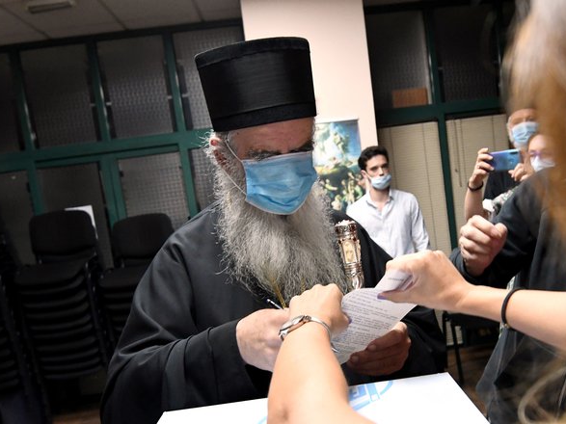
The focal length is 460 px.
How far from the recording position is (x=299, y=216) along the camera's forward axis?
149 cm

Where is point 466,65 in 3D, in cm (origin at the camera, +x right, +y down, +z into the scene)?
(201, -161, 512)

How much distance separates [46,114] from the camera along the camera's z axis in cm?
478

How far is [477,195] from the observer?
2340mm

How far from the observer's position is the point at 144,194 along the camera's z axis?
4901mm

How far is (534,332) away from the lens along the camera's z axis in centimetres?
89

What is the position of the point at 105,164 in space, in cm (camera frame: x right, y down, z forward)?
(-184, -49, 478)

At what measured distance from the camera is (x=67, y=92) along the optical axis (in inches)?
188

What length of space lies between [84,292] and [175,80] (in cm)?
230

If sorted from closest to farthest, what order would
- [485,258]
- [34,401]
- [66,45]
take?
1. [485,258]
2. [34,401]
3. [66,45]

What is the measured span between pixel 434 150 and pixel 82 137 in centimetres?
373

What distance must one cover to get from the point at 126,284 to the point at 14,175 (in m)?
2.01

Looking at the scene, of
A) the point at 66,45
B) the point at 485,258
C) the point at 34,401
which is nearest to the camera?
the point at 485,258

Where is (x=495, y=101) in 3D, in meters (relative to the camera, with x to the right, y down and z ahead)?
(2.28, -1.19, 5.03)

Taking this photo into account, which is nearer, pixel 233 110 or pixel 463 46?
pixel 233 110

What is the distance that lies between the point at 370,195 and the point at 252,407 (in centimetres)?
342

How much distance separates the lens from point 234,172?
1.47m

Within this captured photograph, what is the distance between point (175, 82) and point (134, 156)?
0.88 metres

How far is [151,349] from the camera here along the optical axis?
46.7 inches

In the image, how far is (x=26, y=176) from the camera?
4.78 m

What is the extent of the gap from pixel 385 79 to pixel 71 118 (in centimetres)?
333

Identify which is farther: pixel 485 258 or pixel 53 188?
pixel 53 188
